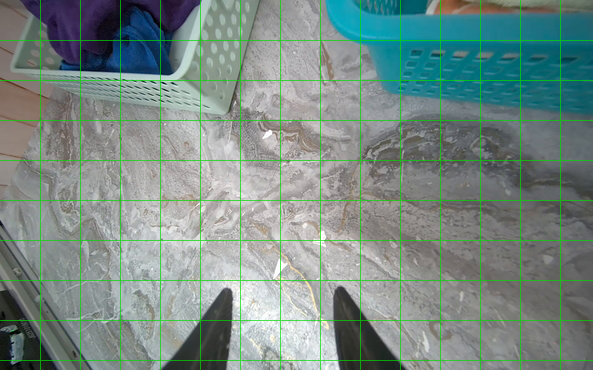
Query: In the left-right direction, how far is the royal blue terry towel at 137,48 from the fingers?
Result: My estimate is 181 millimetres left.
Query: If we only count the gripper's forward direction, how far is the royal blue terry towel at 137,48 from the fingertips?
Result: 248 millimetres forward.
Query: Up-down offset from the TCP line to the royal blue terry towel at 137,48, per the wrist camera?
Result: Just 111 millimetres up.
